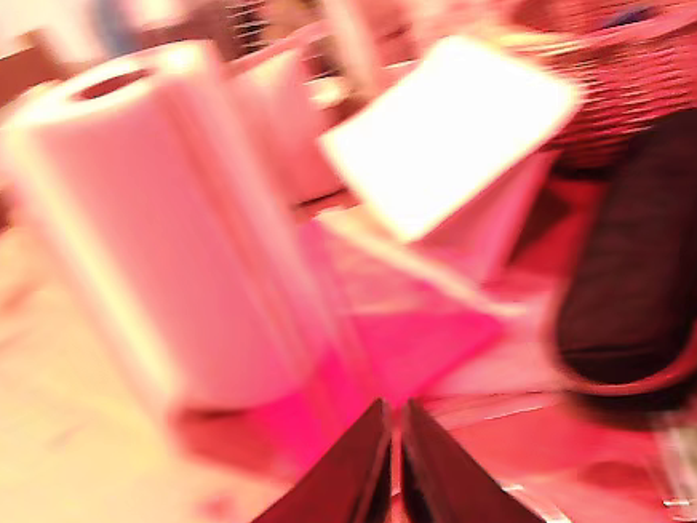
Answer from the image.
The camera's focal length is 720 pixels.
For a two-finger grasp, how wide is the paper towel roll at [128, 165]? 5.1 inches.
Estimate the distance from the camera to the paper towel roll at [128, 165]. 14.6 inches.
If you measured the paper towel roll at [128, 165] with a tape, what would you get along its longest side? 8.8 inches.
